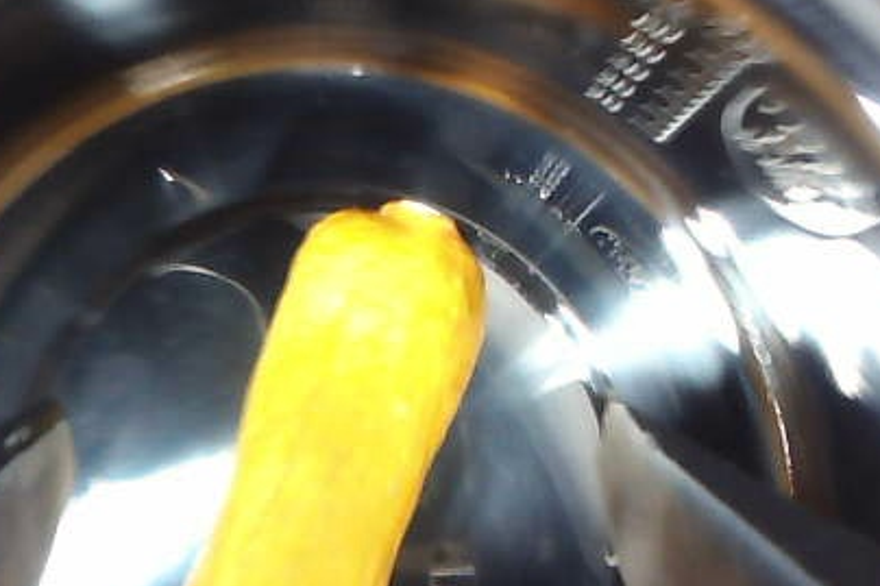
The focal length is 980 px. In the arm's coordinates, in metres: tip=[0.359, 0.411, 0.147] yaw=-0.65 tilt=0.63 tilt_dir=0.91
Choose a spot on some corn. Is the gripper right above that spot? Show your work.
Corn: pixel (330, 469)
Where the gripper would land: (331, 436)
Error right in the image ~ 0.000 m
Error up in the image ~ -0.005 m
Image right, in the arm's axes = (cos(yaw), sin(yaw)) = (cos(-0.65), sin(-0.65)) = (0.796, -0.605)
Image up, in the arm's axes = (-sin(yaw), cos(yaw)) = (0.605, 0.796)
Move = error right * image right + error up * image up = 0.000 * (0.796, -0.605) + (-0.005) * (0.605, 0.796) = (-0.003, -0.004) m
Goal = tip + move = (0.359, 0.411) + (-0.003, -0.004) = (0.356, 0.407) m
Distance to move = sqrt((-0.003)**2 + (-0.004)**2) = 0.005 m
Lined up (within 0.02 m)? 0.005 < 0.02, so yes
